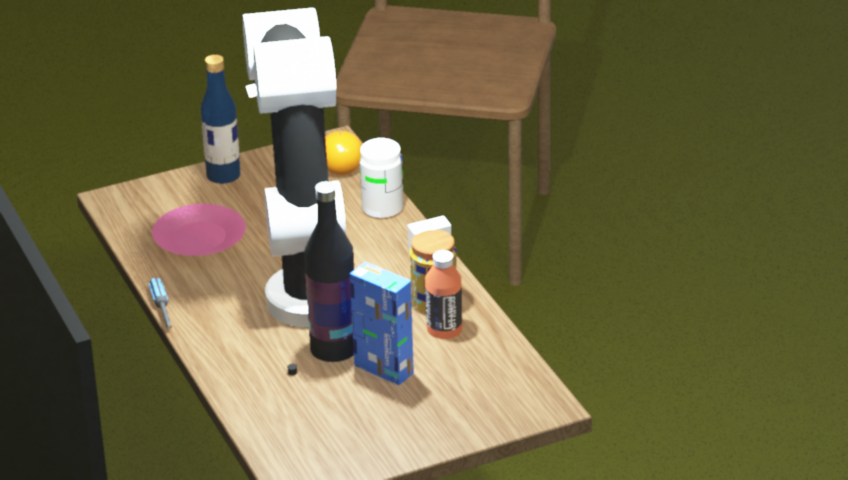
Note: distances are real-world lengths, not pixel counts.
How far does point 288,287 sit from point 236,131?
42.8cm

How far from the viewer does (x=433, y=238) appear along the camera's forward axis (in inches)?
158.49

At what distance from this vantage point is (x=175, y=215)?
429.5cm

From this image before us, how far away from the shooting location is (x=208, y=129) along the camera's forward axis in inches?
171.03

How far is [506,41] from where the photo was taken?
223.58 inches

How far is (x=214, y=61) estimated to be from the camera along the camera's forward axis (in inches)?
168.89

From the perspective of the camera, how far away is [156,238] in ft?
13.887

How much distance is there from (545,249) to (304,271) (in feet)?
6.087

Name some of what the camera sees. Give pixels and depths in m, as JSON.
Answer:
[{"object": "plate", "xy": [198, 229], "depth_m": 4.275}]

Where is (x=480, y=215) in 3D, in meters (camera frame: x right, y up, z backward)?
(0.132, 0.057, -5.930)

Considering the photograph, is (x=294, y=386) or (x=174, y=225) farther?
(x=174, y=225)

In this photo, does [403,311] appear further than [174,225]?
No

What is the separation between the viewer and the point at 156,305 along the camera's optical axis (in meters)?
4.087

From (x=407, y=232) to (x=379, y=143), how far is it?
157 mm

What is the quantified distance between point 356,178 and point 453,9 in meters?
2.417

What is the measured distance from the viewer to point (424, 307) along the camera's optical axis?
13.293ft

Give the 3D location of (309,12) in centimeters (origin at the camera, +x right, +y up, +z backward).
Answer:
(-18.6, 37.0, -412.5)

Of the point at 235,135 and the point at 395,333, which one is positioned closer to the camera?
the point at 395,333
